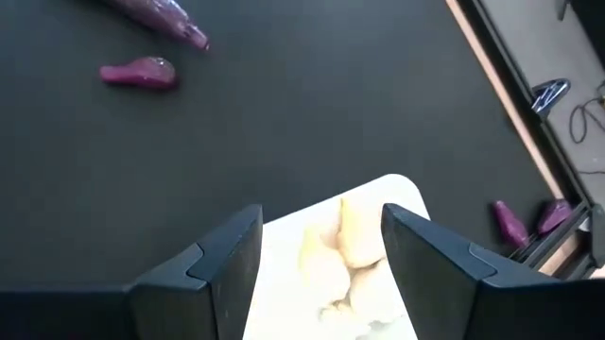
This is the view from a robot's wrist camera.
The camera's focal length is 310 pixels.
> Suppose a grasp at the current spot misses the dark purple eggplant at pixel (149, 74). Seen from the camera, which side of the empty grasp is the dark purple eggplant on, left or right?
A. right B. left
B.
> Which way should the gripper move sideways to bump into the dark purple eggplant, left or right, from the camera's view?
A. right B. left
B.
